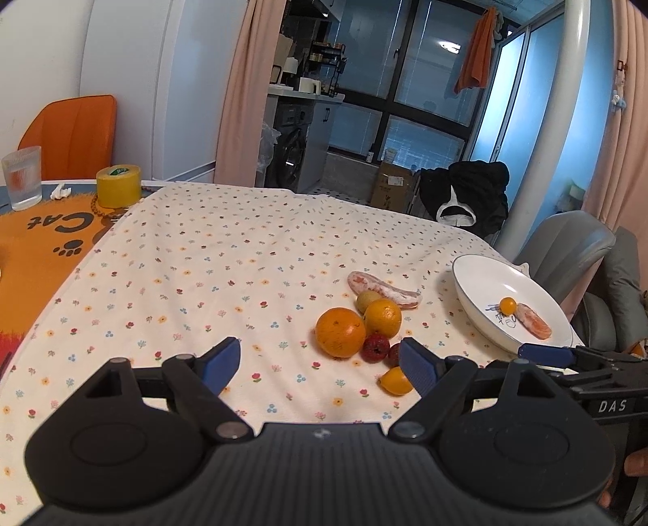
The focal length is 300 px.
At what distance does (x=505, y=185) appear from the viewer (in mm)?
1199

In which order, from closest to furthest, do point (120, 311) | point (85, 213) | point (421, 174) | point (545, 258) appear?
1. point (120, 311)
2. point (85, 213)
3. point (545, 258)
4. point (421, 174)

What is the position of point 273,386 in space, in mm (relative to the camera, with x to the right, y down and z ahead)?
(-36, 87, 215)

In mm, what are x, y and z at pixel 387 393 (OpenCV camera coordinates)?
(55, 101, 232)

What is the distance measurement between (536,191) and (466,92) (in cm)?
170.1

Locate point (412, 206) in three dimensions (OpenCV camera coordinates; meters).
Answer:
(0.431, -0.304, 1.355)

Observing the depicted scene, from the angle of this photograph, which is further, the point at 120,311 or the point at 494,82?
the point at 494,82

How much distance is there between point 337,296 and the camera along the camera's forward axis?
0.33 metres

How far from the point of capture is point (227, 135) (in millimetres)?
1095

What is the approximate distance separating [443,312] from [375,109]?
267.5 centimetres

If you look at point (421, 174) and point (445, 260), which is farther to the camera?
point (421, 174)

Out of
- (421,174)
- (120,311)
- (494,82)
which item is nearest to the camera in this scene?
(120,311)

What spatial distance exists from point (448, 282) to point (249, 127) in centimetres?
110.4

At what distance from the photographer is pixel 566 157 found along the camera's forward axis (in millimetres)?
952

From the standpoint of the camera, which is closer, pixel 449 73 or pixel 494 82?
pixel 494 82

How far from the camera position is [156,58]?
0.65 metres

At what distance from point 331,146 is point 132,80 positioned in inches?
89.27

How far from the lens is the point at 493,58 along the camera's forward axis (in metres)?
1.75

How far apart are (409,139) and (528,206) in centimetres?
173.5

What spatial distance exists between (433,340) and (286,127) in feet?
5.38

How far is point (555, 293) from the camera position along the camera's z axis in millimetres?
853

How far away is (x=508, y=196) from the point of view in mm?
1321

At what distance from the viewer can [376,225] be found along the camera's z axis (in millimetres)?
520
